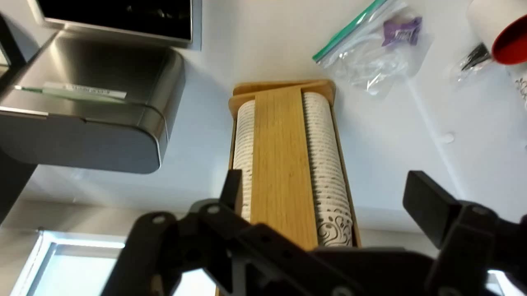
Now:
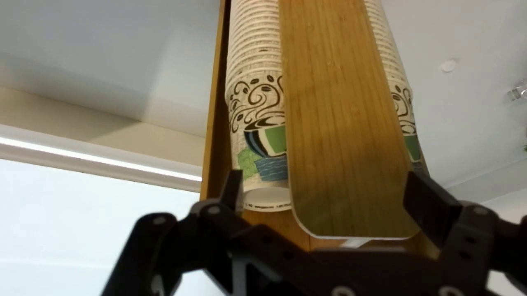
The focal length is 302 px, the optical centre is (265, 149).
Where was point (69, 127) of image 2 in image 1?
hidden
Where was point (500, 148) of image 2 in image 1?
out of view
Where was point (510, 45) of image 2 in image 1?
[499, 114]
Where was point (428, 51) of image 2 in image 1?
[421, 132]
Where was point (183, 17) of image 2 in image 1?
[219, 149]
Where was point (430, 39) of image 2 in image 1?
[417, 125]
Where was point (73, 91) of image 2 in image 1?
[160, 203]
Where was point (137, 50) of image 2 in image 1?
[195, 173]
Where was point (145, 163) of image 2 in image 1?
hidden
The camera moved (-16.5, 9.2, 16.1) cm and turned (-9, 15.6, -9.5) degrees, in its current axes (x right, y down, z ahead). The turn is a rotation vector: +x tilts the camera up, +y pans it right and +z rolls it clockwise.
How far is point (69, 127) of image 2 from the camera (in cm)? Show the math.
Match in image 1: hidden, so can't triangulate
Estimated depth: about 78.4 cm
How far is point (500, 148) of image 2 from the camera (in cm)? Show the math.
Match in image 1: out of view, so can't triangulate
Estimated depth: about 99.5 cm
